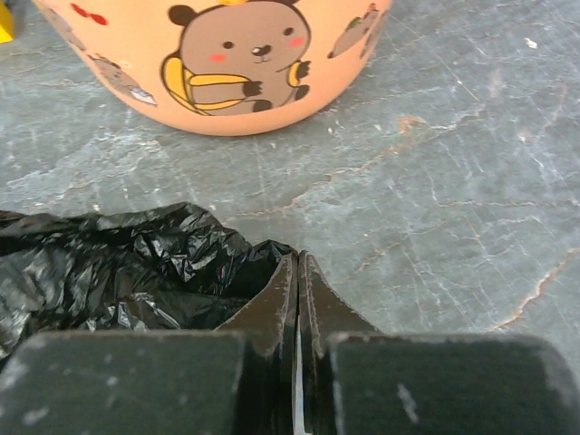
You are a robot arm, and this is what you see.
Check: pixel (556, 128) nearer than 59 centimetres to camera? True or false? True
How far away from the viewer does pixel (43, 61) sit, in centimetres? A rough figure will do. Roughly 28 centimetres
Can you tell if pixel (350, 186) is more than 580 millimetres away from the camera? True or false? False
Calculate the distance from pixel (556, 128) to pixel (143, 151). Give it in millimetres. Roughly 285 millimetres
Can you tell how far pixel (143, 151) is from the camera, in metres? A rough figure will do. Roughly 0.26 metres
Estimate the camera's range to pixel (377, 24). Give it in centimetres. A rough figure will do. Roughly 21 centimetres
